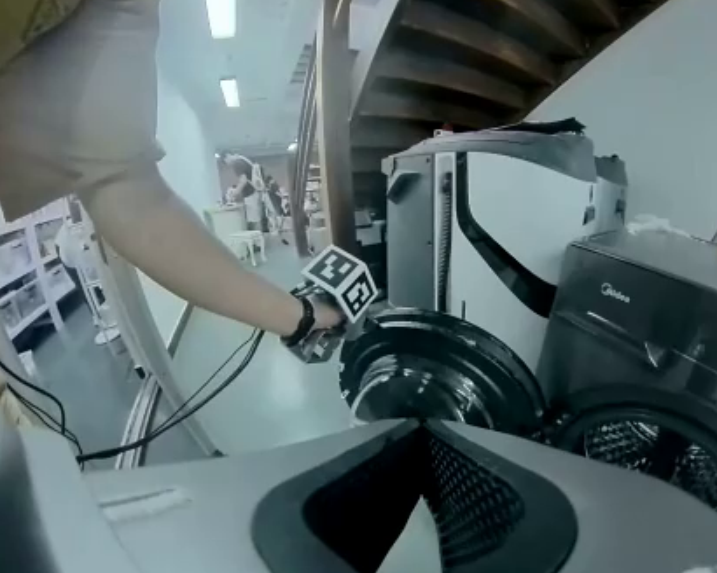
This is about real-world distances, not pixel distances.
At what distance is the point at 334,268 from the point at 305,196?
295.5cm

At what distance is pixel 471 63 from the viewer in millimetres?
1134

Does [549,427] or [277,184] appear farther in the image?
[277,184]

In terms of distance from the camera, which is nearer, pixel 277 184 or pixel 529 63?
pixel 529 63

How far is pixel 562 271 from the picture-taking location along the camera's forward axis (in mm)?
344

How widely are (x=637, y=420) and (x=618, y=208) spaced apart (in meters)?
1.183

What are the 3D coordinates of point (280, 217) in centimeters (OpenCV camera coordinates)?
(-119.2, -102.9, 401.6)

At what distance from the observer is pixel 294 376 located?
1.443 metres

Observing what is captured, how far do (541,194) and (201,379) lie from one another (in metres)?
1.829

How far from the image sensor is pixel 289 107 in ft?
11.582

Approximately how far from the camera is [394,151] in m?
1.750

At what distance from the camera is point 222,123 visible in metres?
3.316

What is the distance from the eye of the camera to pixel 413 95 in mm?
1358

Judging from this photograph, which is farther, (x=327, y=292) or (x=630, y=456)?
(x=630, y=456)

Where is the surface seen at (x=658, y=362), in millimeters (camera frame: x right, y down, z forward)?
(381, 103, 195)

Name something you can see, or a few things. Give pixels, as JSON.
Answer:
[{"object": "washing machine", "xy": [707, 364]}]

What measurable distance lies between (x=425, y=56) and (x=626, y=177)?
122.5 cm

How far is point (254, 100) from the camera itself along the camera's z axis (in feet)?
10.851
